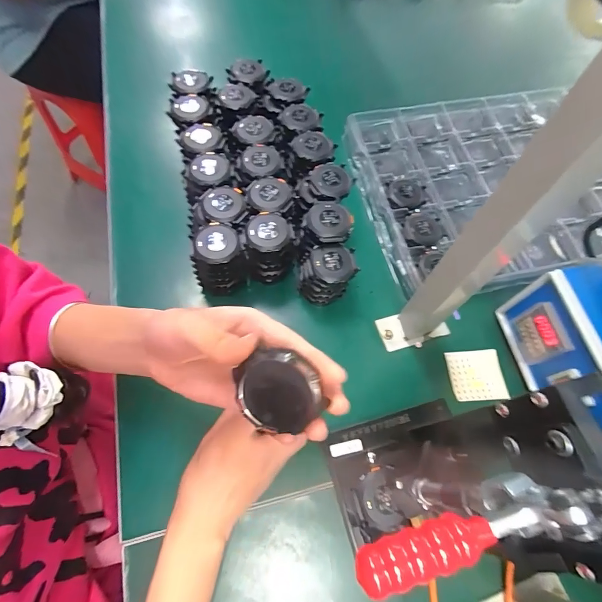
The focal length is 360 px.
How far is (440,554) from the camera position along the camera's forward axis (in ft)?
0.509

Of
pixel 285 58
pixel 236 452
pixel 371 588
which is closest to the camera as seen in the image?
pixel 371 588

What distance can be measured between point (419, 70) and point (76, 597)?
1243 mm

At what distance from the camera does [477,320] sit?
1.423 ft

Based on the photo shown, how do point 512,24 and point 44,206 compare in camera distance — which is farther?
point 44,206

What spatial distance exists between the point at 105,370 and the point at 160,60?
0.906m

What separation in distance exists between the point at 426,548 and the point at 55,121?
1.617 meters

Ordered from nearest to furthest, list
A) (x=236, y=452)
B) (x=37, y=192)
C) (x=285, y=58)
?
(x=236, y=452), (x=285, y=58), (x=37, y=192)

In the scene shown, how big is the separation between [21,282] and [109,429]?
0.232 metres

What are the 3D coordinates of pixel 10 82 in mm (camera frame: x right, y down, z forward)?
(-998, -751, 1237)

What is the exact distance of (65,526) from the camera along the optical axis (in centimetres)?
31.1

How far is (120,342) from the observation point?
0.912 feet

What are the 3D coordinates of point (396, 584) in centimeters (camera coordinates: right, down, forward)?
(4.1, 12.0, 15.3)

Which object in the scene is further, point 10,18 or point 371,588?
point 10,18

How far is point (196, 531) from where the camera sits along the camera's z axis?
296 millimetres

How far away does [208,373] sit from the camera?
24.3cm

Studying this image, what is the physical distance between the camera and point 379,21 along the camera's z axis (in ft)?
2.724

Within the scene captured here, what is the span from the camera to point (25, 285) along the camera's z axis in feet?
1.044

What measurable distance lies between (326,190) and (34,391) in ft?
1.060

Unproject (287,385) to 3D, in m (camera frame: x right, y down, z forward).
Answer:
(-0.007, 0.046, 0.196)

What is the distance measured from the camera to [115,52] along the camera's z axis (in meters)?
0.865

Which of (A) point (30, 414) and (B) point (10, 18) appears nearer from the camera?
(A) point (30, 414)

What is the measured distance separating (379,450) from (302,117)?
398 millimetres
